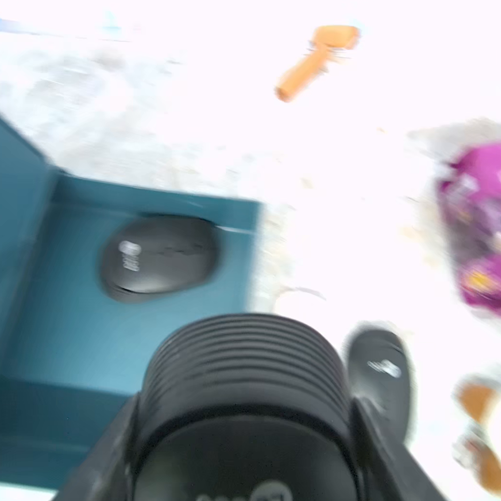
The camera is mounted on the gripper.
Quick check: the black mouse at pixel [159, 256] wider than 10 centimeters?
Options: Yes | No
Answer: No
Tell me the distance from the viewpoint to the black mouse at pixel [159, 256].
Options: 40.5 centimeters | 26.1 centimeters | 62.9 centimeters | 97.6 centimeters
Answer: 26.1 centimeters
